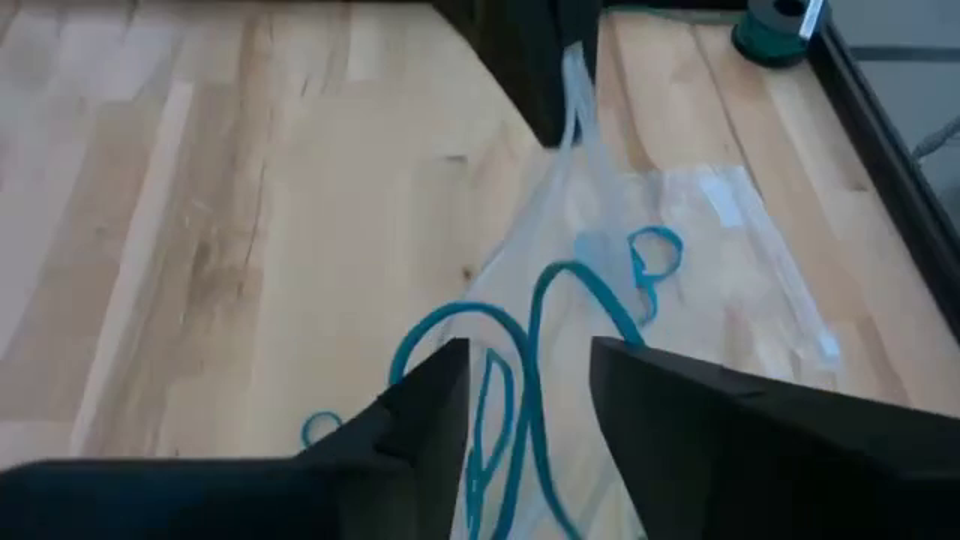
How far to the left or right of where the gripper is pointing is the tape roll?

Right 0.234 m

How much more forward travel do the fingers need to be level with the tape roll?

About 0.352 m

